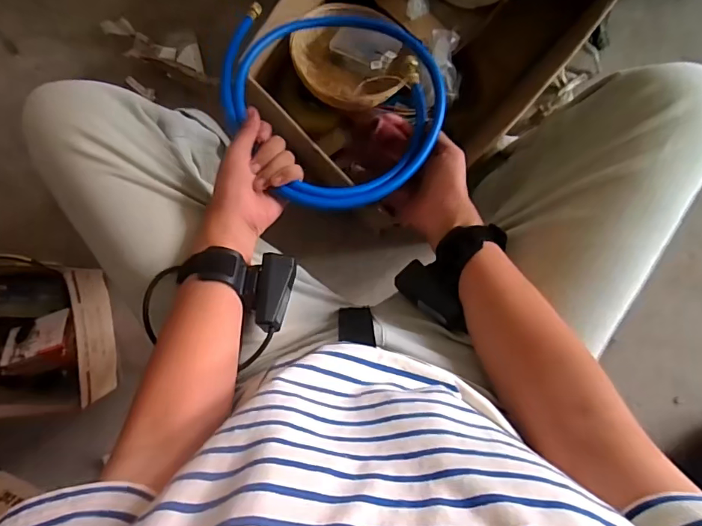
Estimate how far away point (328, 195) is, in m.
0.502
